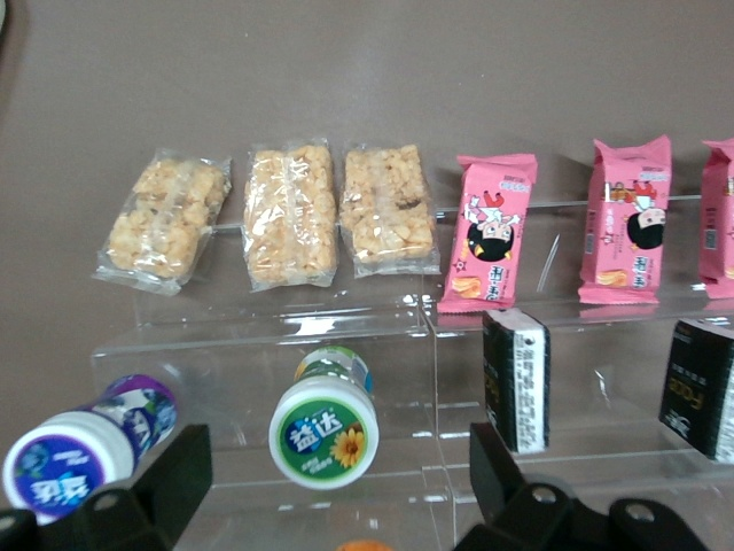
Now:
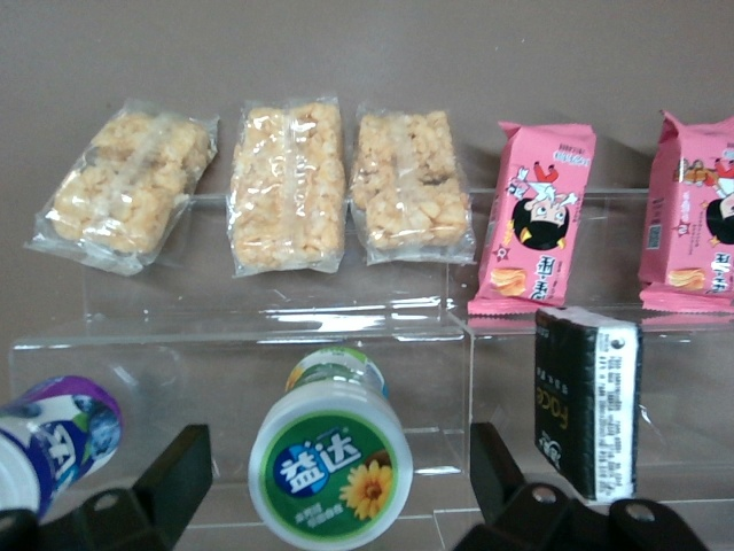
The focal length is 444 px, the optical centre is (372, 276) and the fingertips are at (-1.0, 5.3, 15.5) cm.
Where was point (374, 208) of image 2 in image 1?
[358, 232]
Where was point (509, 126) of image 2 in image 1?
[465, 161]
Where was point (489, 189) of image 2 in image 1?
[455, 208]
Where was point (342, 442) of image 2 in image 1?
[329, 417]
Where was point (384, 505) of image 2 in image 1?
[360, 457]
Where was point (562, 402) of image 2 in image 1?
[495, 383]
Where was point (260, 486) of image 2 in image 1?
[277, 448]
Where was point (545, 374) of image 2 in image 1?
[486, 362]
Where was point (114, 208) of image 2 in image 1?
[156, 243]
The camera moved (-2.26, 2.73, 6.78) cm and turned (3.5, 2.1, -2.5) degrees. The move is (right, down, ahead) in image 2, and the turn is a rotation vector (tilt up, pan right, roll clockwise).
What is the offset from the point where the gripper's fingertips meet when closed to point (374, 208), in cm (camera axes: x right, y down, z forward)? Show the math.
Match in image 1: (358, 232)
Lens distortion: small
Without the rotation = (358, 232) rotated by (-3.5, -2.1, 2.5) degrees = (343, 258)
Shift in y = 258 - 208 = 50 px
Pixels from centre = 258 - 276 = -18 px
Depth = (focal length * move down - pixels from centre * move ahead) / shift = (444 * 2.73 - (-18) * 6.78) / 50 = (1212.12 - (-122.04)) / 50 = 1334.16 / 50 = 26.7 cm
Right of the camera = (x - centre x) * depth / focal length = (374 - 372) * 26.7 / 444 = 0.1 cm
Down from the camera = (y - centre y) * depth / focal length = (208 - 276) * 26.7 / 444 = -4.1 cm
From the fingertips = (right, down, depth) - fingertips = (0.1, -4.1, 26.7) - (-1.0, 5.3, 15.5) = (1.1, -9.4, 11.2) cm
Between the fingers? no
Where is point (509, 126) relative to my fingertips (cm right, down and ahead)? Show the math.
Match in image 1: (465, 161)
Lens distortion: small
Without the rotation = (465, 161) rotated by (-3.5, -2.1, 2.5) degrees = (451, 194)
Shift in y = 194 - 126 = 68 px
Pixels from centre = 194 - 276 = -82 px
Depth = (focal length * move down - pixels from centre * move ahead) / shift = (444 * 2.73 - (-82) * 6.78) / 68 = (1212.12 - (-555.96)) / 68 = 1768.08 / 68 = 26.0 cm
Right of the camera = (x - centre x) * depth / focal length = (509 - 372) * 26.0 / 444 = 8.0 cm
Down from the camera = (y - centre y) * depth / focal length = (126 - 276) * 26.0 / 444 = -8.8 cm
From the fingertips = (right, down, depth) - fingertips = (8.0, -8.8, 26.0) - (-1.0, 5.3, 15.5) = (9.0, -14.1, 10.5) cm
Between the fingers? no
